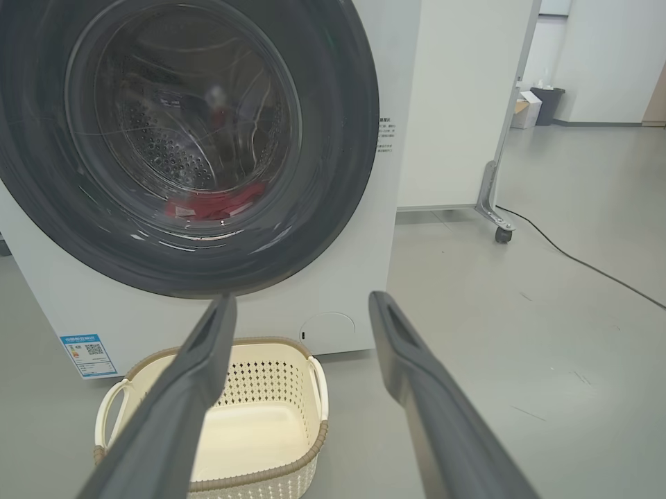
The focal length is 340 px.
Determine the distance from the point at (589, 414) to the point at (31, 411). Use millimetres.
825 mm
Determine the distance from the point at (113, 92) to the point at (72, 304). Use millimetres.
304 mm
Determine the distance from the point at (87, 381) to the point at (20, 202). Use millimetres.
321 mm
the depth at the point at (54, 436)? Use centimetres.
41.7 cm
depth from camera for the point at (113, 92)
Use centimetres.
38.3 cm
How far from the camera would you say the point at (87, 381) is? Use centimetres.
50.5 cm
